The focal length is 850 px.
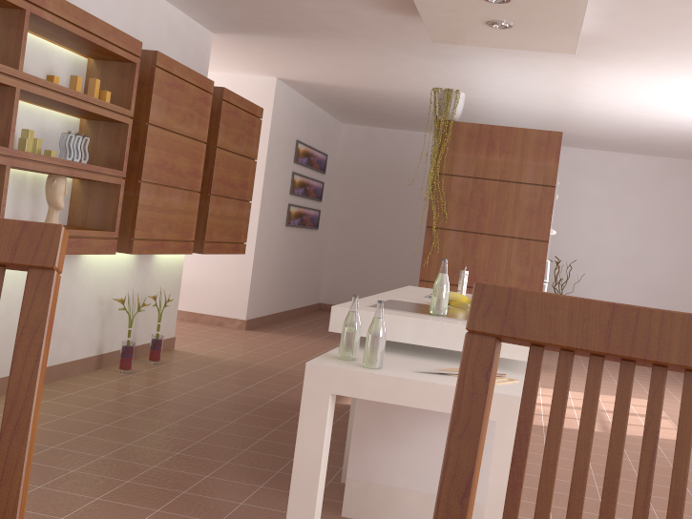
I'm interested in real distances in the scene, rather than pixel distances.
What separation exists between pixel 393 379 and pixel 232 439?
1.71 meters

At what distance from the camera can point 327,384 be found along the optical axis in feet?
9.24

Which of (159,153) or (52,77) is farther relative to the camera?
(159,153)

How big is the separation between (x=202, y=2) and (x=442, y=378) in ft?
12.3

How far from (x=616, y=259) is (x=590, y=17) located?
6.14m

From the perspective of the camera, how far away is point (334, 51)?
6708mm

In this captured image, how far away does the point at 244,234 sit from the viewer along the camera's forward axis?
6859 mm

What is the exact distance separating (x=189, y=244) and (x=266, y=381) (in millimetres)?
1074

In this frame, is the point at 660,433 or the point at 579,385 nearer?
the point at 660,433

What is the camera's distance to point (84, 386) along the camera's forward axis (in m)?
5.00

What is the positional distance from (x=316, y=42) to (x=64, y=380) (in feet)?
10.1

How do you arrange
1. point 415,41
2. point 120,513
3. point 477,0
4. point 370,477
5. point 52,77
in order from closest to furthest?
point 120,513, point 370,477, point 52,77, point 477,0, point 415,41

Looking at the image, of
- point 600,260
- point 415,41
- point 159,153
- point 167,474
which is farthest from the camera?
point 600,260

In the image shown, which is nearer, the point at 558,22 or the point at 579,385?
the point at 558,22

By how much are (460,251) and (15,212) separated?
3138 mm

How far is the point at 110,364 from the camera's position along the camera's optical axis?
569 cm

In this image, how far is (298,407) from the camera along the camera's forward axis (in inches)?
202

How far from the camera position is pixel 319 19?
5718mm

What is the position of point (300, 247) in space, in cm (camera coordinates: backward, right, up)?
(-995, -54, 14)

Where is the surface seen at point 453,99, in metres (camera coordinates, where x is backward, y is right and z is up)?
(-6.15, 0.79, 1.17)

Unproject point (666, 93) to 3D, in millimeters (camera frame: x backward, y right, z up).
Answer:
(-6628, 2550, 1317)

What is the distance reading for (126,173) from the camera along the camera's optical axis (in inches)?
196

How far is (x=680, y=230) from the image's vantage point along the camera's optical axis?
406 inches
